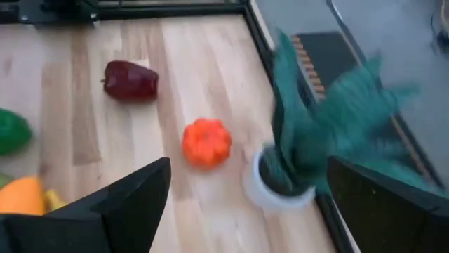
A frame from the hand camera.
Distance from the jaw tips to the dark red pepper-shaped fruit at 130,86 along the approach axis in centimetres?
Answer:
25.7 centimetres
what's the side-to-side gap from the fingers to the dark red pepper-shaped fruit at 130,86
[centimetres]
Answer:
16.0 centimetres left
